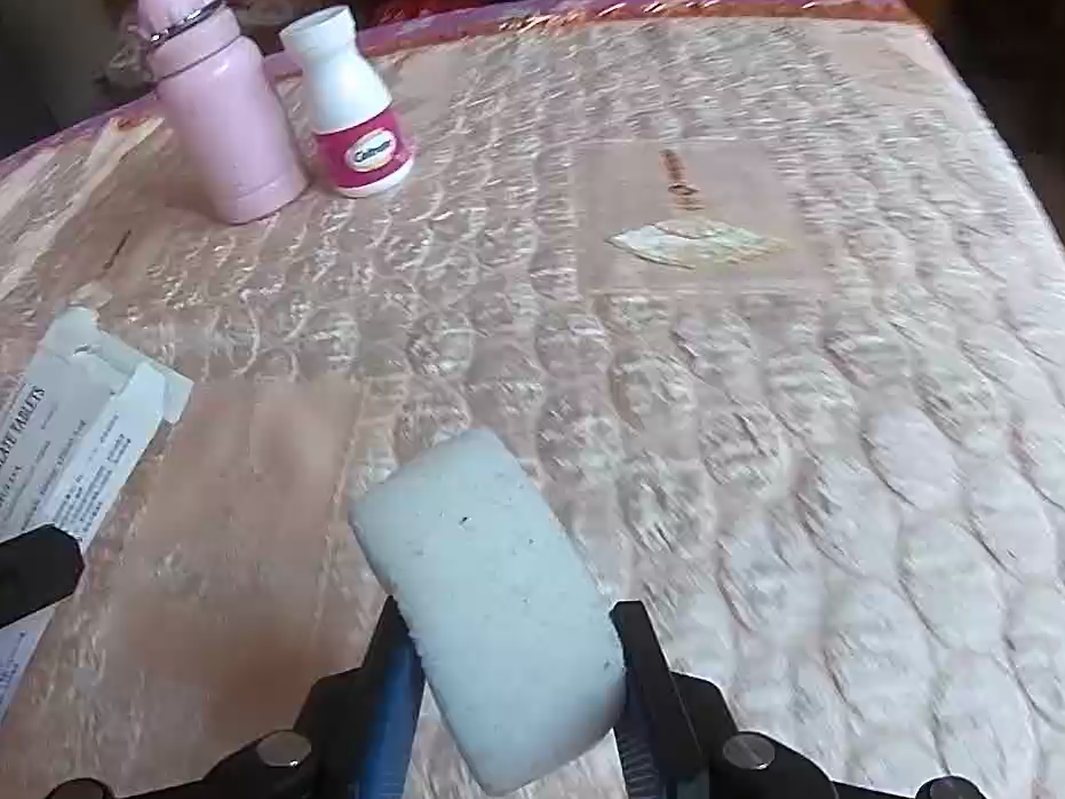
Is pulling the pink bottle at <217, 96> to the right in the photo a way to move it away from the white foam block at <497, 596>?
no
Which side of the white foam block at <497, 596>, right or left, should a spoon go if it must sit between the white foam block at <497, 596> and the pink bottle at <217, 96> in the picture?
left
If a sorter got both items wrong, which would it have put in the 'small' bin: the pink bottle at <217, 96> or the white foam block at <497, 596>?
the pink bottle
